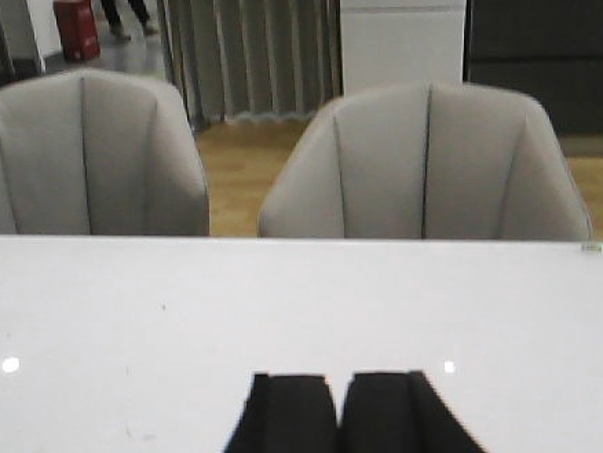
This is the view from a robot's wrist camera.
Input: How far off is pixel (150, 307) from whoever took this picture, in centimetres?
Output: Close to 79.0 centimetres.
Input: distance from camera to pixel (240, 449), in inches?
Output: Looks like 3.8 inches.
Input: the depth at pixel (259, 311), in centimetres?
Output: 76.6 centimetres.
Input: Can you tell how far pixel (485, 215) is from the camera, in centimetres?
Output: 101.8 centimetres.
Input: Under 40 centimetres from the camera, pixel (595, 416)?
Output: No.
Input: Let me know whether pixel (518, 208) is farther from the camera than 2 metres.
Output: No.
